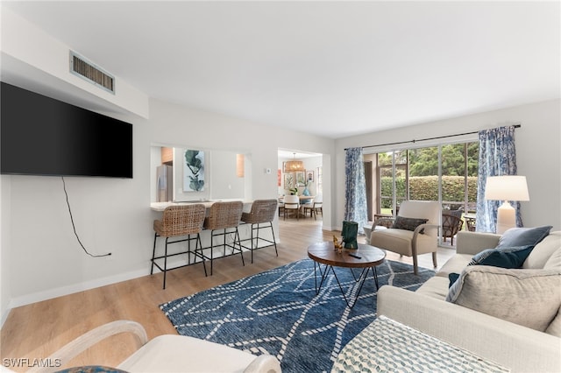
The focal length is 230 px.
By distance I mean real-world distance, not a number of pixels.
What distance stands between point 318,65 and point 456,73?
60.5 inches

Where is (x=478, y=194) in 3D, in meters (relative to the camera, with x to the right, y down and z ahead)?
(3.39, 0.14, 4.02)

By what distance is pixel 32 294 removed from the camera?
239 centimetres

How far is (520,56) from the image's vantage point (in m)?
2.23

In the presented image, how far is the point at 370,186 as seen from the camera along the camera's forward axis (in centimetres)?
613

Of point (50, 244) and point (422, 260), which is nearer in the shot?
point (50, 244)

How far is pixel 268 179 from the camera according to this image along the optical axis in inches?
185

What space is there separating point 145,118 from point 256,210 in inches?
79.4

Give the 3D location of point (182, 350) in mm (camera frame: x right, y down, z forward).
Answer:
(-457, 769, 1096)

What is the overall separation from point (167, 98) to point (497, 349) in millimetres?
3853

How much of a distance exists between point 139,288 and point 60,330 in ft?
2.65

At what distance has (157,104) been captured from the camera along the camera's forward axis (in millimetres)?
3299

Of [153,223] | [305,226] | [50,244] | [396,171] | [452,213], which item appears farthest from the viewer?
[305,226]

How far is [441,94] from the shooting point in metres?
3.15

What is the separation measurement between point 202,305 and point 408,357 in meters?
2.06

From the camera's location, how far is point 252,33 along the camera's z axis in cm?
188

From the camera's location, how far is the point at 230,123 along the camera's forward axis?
4.15 m

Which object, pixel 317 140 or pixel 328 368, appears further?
pixel 317 140

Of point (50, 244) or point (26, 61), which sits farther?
point (50, 244)

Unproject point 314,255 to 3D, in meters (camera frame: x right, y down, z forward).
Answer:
(0.34, 0.70, 2.37)

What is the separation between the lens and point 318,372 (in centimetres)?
149

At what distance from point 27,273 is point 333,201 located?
5588mm

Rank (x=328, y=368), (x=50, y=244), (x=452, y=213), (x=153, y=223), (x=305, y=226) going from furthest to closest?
(x=305, y=226), (x=452, y=213), (x=153, y=223), (x=50, y=244), (x=328, y=368)
